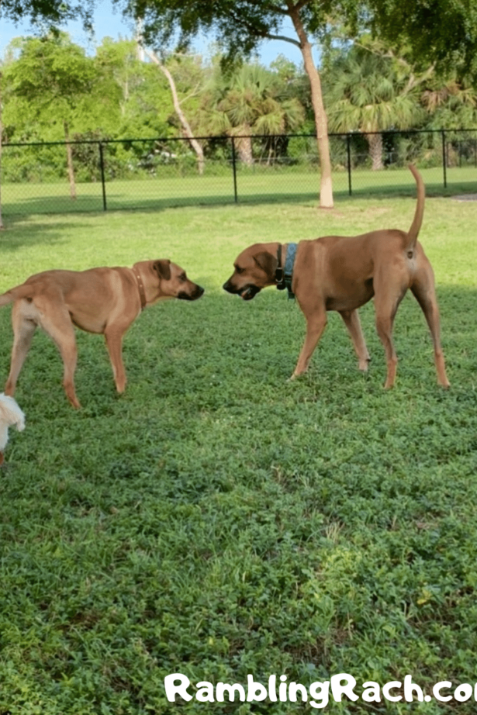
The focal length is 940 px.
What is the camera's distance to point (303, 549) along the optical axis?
12.2 ft

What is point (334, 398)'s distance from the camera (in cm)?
593

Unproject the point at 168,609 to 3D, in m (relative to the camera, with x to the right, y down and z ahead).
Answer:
(-0.24, 0.87, 3.26)

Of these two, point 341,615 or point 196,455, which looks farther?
point 196,455

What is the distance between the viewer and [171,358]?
24.4 ft

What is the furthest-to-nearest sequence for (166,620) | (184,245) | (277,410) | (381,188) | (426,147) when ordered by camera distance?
(426,147), (381,188), (184,245), (277,410), (166,620)

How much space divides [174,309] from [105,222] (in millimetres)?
11915

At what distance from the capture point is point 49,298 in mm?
5918

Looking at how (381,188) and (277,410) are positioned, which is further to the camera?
(381,188)

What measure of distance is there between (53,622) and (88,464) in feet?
5.44

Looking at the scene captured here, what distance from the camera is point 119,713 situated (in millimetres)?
2718

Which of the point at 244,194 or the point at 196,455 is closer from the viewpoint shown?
the point at 196,455

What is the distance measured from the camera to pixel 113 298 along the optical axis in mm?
6306

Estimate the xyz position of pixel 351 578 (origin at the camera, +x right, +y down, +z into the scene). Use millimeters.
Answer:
(409, 800, 3403)

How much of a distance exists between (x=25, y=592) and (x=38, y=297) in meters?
2.80

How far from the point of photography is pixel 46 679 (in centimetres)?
288

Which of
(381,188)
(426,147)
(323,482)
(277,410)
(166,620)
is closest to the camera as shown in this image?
(166,620)

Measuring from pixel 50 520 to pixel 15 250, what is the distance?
38.9 ft

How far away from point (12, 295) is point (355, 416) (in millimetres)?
2234

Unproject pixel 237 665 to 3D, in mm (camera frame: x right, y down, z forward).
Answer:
(-2, 952, 2916)

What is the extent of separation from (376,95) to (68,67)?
87.3ft

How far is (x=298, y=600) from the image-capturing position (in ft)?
10.7

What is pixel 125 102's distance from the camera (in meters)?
59.7
